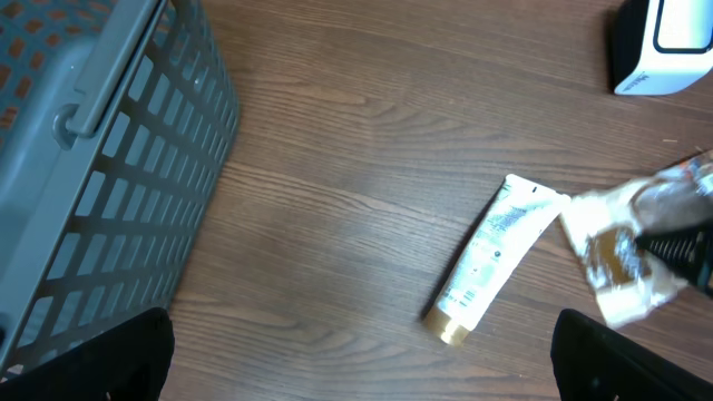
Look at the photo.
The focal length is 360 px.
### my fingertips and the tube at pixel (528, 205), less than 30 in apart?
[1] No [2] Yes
[2]

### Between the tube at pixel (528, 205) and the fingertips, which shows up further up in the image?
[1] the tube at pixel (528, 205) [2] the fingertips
[1]

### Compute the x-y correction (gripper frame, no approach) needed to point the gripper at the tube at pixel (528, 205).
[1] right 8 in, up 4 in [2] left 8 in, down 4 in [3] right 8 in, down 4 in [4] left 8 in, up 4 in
[3]

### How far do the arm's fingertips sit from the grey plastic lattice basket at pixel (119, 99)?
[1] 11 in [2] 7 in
[2]

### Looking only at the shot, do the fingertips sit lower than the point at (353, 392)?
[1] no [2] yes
[1]

